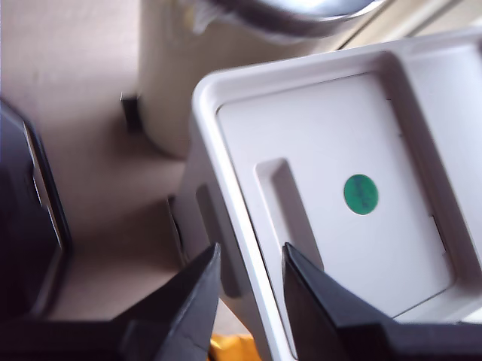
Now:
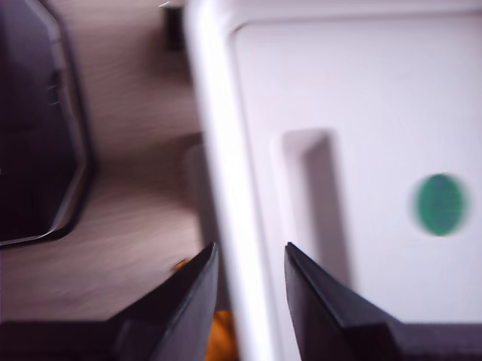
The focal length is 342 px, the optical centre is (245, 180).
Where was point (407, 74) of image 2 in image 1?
[322, 120]
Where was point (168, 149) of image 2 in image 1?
[138, 218]
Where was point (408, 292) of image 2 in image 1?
[355, 252]
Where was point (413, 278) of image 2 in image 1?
[356, 243]
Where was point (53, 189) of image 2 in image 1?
[35, 273]
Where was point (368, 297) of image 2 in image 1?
[331, 259]
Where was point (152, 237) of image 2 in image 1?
hidden
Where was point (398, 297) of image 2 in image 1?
[350, 256]
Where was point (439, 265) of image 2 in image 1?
[370, 232]
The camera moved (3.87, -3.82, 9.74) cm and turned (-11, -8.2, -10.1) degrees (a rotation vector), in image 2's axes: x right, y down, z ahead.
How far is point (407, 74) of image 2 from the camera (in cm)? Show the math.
Match in image 1: (322, 120)
Lens distortion: small
With the camera's turn undone = (322, 120) rotated by (11, 8.2, 10.1) degrees = (398, 66)
Shift in x = 398 − 407 = -9 px, too small to triangulate
Depth by eye ≈ 19.6 cm
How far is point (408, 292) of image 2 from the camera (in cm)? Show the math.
Match in image 1: (355, 252)
Lens distortion: small
With the camera's turn undone = (355, 252) rotated by (11, 8.2, 10.1) degrees = (399, 211)
Shift in y = 211 − 292 = -81 px
Pixels from centre = 211 − 180 = 31 px
Depth = (focal length × move down − pixels from centre × move ahead) ÷ shift = (342 × (-3.82) − 31 × 9.74) ÷ (-81) = (-1306.44 − 301.94) ÷ (-81) = -1608.38 ÷ (-81) = 19.9 cm
